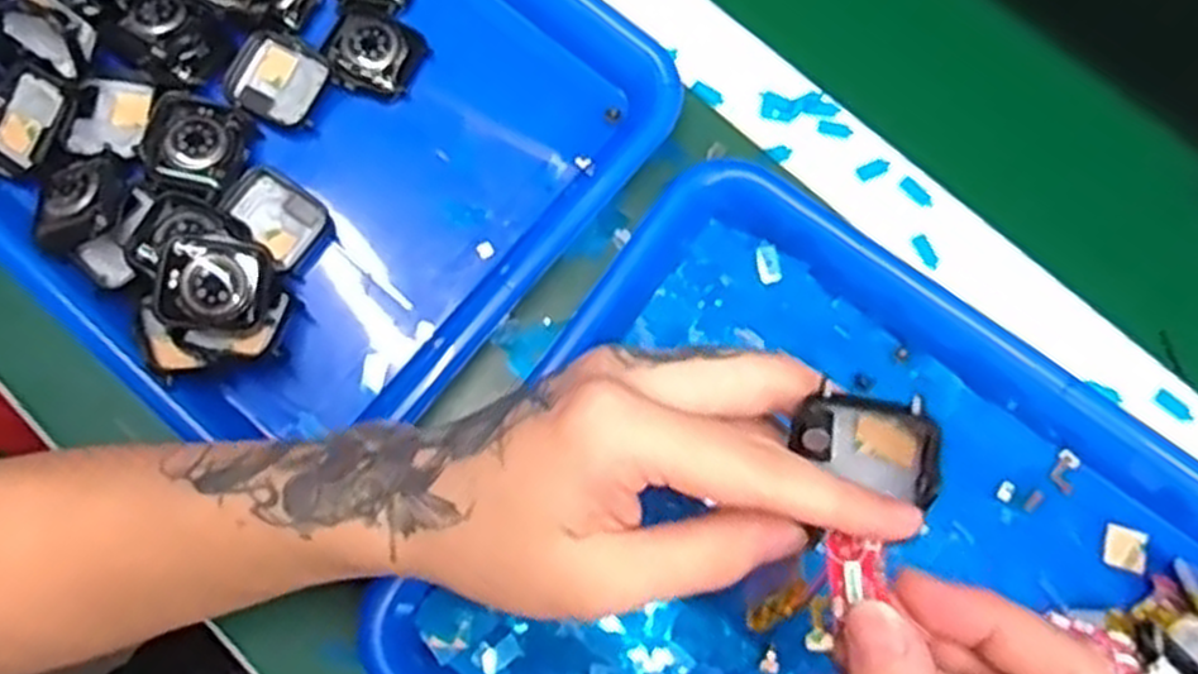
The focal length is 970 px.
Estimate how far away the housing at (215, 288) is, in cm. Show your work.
Endpoints: (155, 282), (277, 282)
Real size ~ 4.8 cm
Size in pixels = 277 - 155 = 122 px
Depth = focal length * real size / size in pixels = 970 * 4.8 / 122 = 38.2 cm
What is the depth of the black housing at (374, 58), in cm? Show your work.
Endpoints: (330, 33), (412, 78)
Real size ~ 4.3 cm
Size in pixels = sqrt((412 - 330)**2 + (78 - 33)**2) = 94 px
Depth = focal length * real size / size in pixels = 970 * 4.3 / 94 = 44.4 cm
